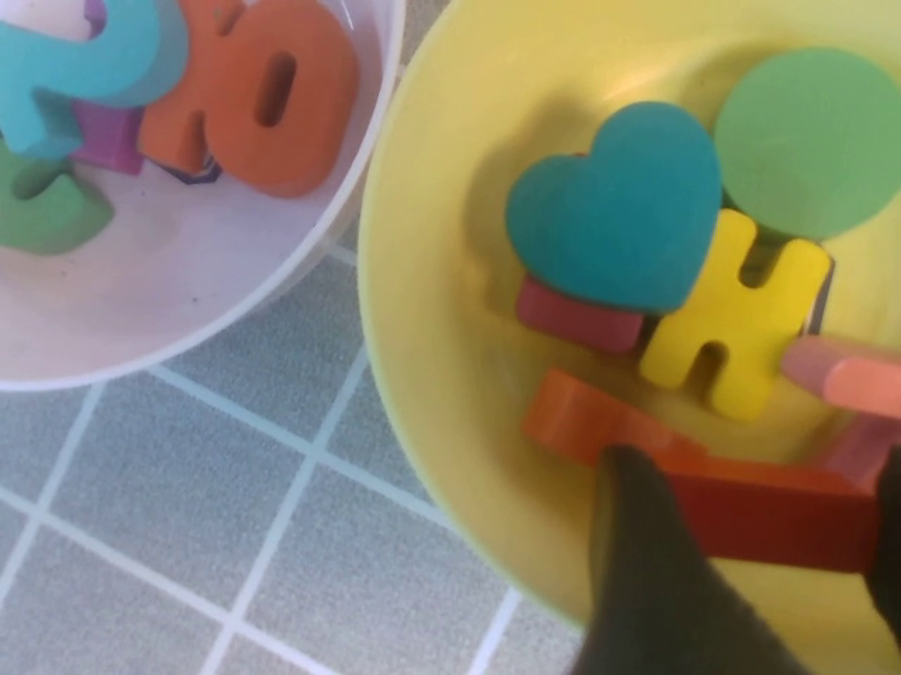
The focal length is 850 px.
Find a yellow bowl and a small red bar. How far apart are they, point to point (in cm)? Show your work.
Yellow bowl: pixel (423, 352), depth: about 14.2 cm
Small red bar: pixel (789, 518), depth: about 11.7 cm
Difference in the image plane: about 5.5 cm
Depth difference = 14.2 - 11.7 = 2.5 cm
Distance = sqrt(difference in the image plane^2 + depth difference^2) = sqrt(5.5^2 + 2.5^2) = 6.0 cm
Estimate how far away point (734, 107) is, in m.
0.154
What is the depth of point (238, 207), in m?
0.177
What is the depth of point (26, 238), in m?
0.171
